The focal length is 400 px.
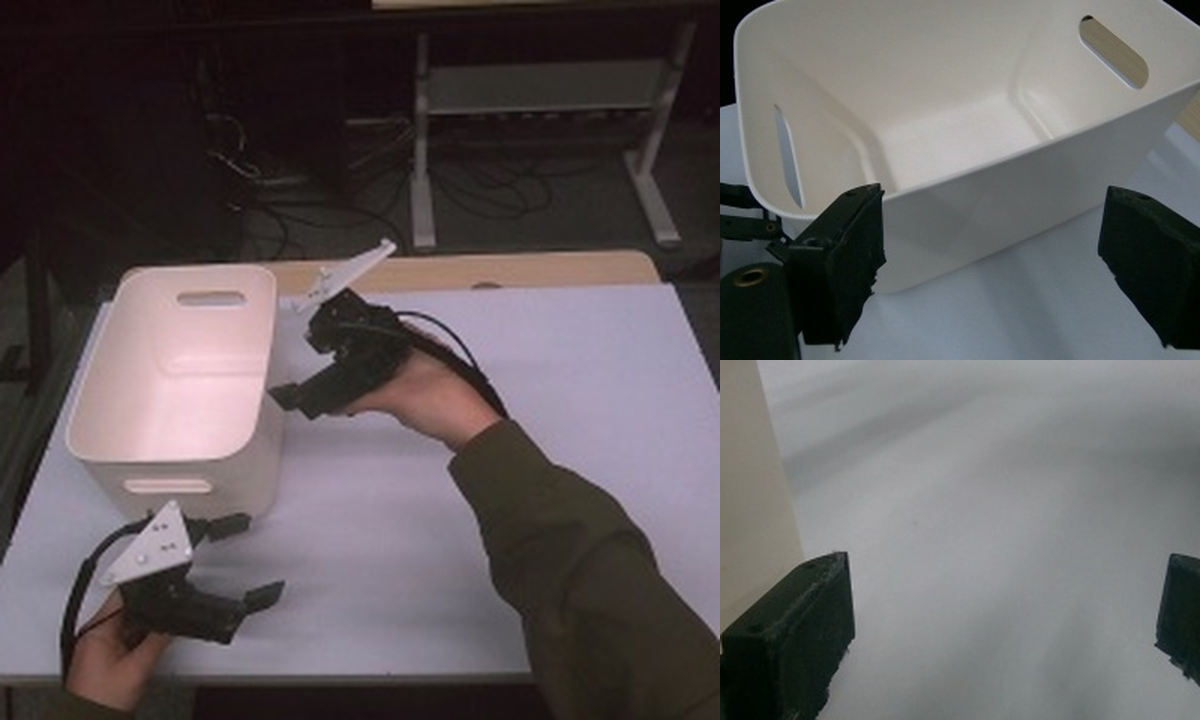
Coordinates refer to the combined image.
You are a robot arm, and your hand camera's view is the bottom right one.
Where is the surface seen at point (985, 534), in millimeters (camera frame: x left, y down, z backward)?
(-13, -3, -201)

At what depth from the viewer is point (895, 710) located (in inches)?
5.08

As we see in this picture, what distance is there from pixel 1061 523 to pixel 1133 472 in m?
0.08

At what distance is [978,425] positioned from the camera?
299mm

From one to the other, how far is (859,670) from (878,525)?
83 millimetres

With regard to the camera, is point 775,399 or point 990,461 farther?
point 775,399

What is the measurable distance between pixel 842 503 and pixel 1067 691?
0.15m

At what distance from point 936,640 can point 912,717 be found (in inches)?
1.22

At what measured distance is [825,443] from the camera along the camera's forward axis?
0.27 m

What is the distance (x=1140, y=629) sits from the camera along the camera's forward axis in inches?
6.21

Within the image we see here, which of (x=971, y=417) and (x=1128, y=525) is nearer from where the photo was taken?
(x=1128, y=525)

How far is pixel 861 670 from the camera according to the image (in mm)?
140

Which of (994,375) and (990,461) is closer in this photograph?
(990,461)

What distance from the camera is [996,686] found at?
0.14m

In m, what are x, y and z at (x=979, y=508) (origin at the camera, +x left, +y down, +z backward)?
(-0.011, -0.017, -0.217)

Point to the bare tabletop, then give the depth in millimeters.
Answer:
(1041, 514), 216 millimeters

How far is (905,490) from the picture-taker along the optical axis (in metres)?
0.23

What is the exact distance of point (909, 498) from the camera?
8.77 inches
